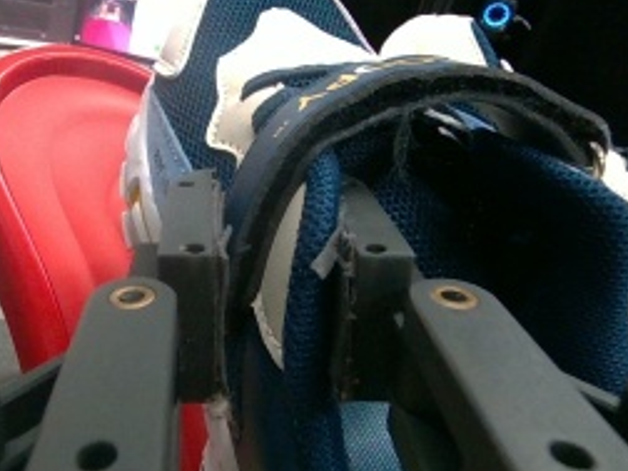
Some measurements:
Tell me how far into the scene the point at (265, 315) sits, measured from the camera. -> 94 mm.
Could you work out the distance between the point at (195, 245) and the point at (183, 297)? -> 9 mm.
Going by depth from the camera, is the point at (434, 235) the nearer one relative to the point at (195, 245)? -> No.
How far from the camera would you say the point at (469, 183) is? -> 143 mm.
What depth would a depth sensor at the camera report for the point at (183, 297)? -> 82 mm.
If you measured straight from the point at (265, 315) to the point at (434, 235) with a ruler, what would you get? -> 65 mm.
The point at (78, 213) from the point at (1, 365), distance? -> 1465 mm.
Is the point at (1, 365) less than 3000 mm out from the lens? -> Yes.
